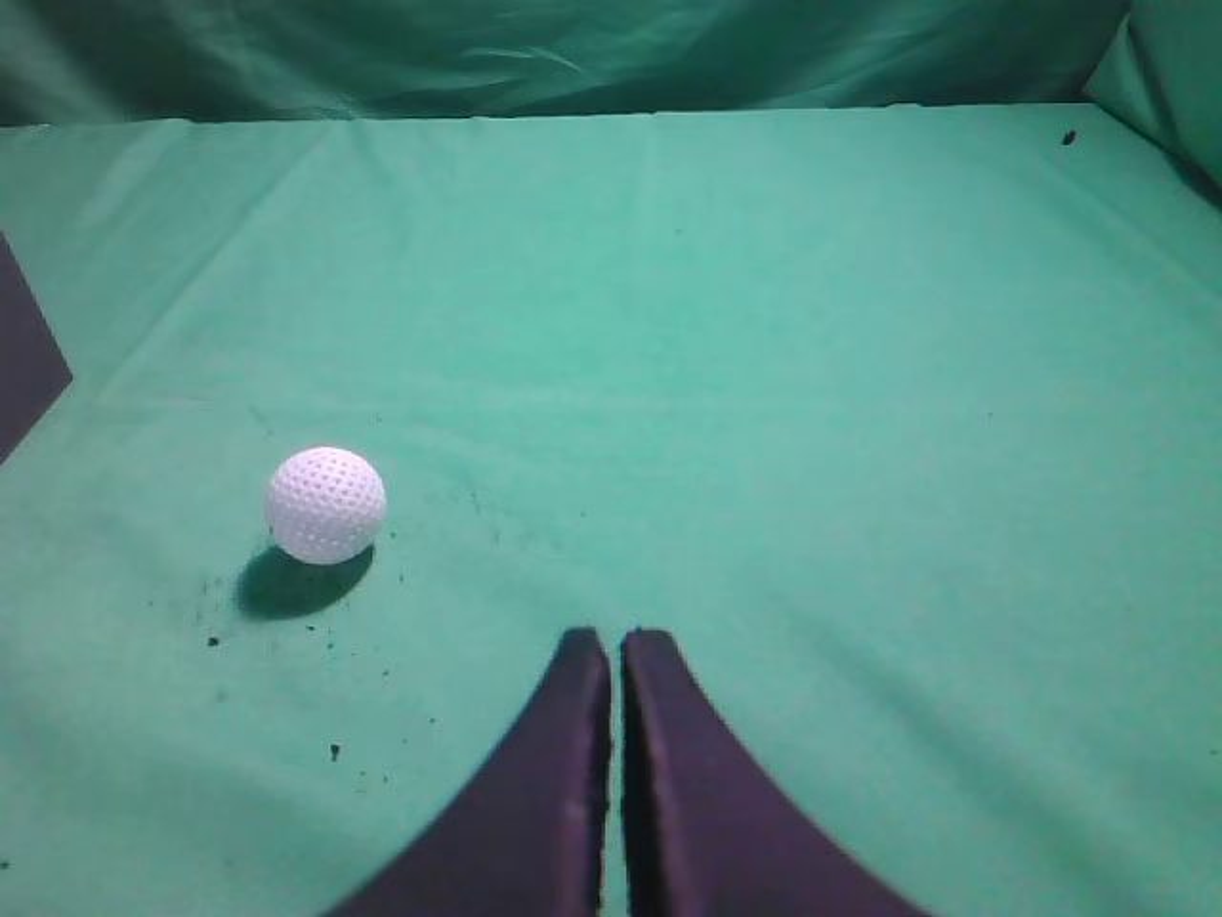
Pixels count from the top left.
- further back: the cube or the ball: cube
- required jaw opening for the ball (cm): 3.8
